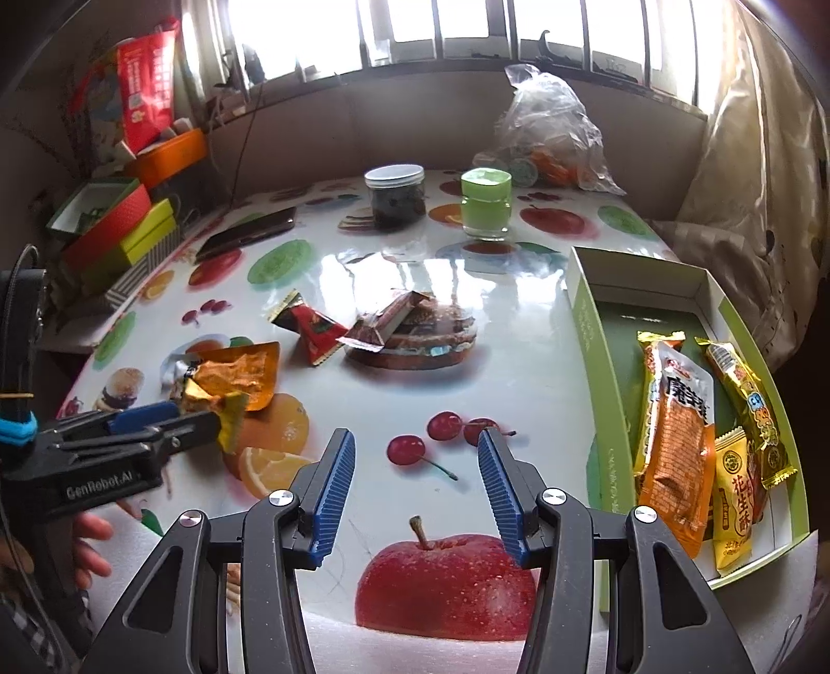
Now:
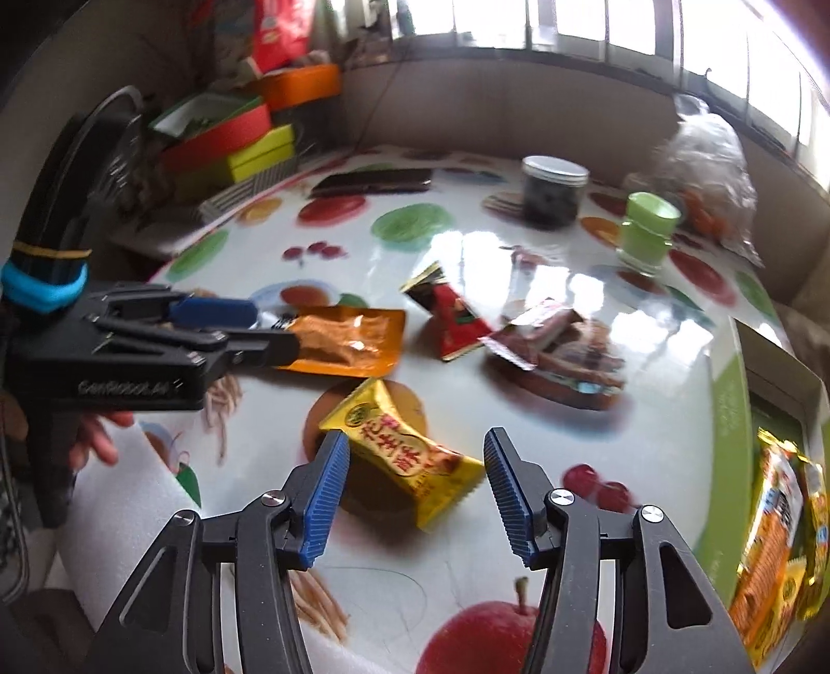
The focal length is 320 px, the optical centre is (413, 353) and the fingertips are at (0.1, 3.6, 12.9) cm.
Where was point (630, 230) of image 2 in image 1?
[468, 207]
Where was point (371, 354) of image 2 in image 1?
[255, 388]
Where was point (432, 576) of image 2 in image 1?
[342, 535]
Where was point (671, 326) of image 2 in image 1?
[523, 275]
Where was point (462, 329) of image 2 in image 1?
[323, 336]
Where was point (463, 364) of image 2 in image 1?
[330, 363]
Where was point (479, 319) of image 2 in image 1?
[336, 324]
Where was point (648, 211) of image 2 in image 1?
[479, 184]
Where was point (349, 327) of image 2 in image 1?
[237, 366]
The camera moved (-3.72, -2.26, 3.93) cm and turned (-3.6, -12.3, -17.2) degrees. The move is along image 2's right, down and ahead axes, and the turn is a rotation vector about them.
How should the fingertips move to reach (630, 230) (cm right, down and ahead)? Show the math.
In image 1: (468, 207)
Lens distortion: too large to triangulate
Estimated depth: about 22.9 cm
Right of the camera: about 19.9 cm
Down from the camera: about -11.2 cm
From the fingertips = (right, down, depth) - fingertips = (19.9, -11.2, 22.9) - (0.1, 3.6, 12.9) = (19.8, -14.8, 10.0) cm
Between the fingers? no
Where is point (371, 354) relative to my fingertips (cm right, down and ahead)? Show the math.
In image 1: (255, 388)
Lens distortion: too large to triangulate
Estimated depth: about 18.3 cm
Right of the camera = (x - centre x) * depth / focal length = (371 - 413) * 18.3 / 320 = -2.4 cm
Down from the camera = (y - centre y) * depth / focal length = (354 - 353) * 18.3 / 320 = 0.1 cm
From the fingertips = (right, down, depth) - fingertips = (-2.4, 0.1, 18.3) - (0.1, 3.6, 12.9) = (-2.5, -3.5, 5.4) cm
Between the fingers? no
